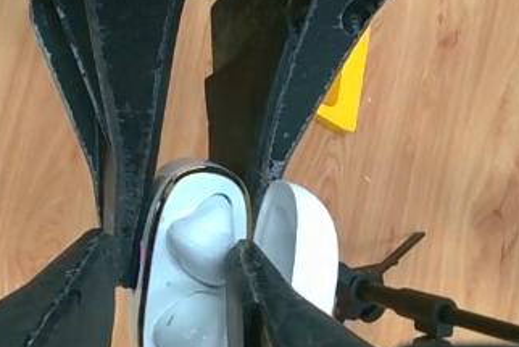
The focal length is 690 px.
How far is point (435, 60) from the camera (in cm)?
59.3
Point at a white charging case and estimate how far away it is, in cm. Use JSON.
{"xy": [181, 296], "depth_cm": 15.1}
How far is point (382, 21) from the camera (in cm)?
57.4
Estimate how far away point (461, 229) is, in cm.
60.2
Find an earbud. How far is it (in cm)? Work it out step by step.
Pixel: (200, 236)
Edge pixels: (181, 265), (232, 228)
Size in pixels = √((232 − 181)² + (265 − 228)²) = 63 px
Actual size ≈ 1.4 cm
Depth = focal length × actual size / size in pixels = 690 × 1.4 / 63 = 15.3 cm
